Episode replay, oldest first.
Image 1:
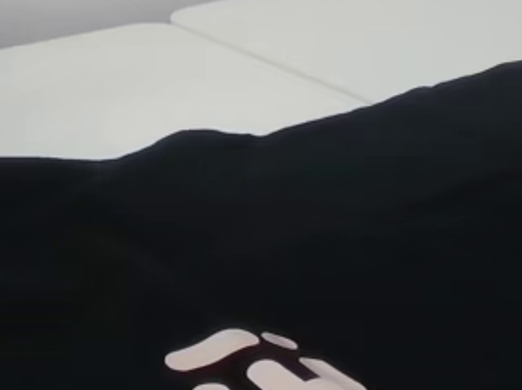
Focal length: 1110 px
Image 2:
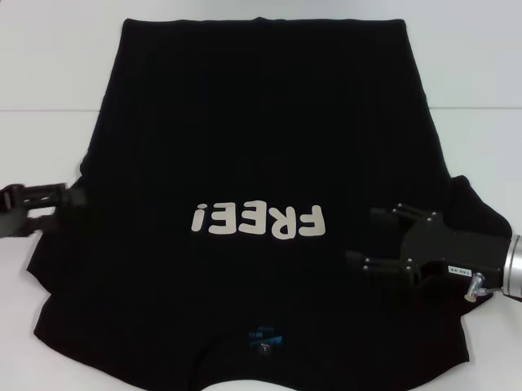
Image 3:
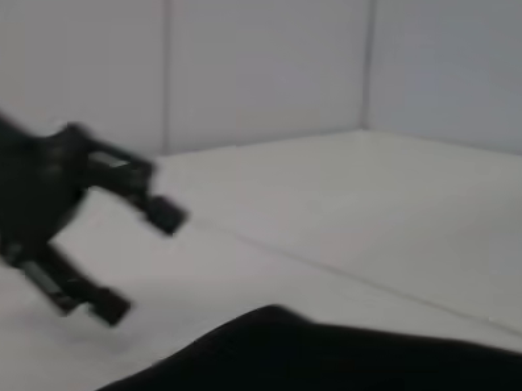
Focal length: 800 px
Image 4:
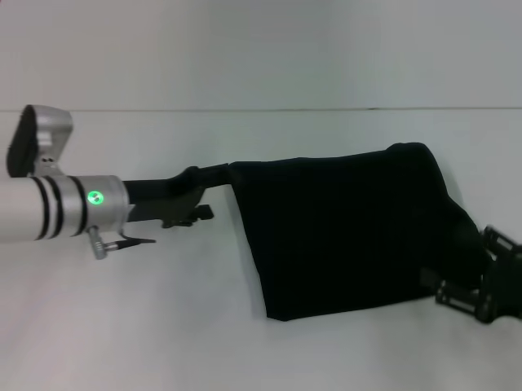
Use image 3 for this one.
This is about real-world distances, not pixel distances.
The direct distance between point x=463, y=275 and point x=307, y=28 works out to 66.5 centimetres.
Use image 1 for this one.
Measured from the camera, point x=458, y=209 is 52.0 centimetres away.
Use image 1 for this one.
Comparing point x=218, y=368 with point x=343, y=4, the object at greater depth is point x=343, y=4.
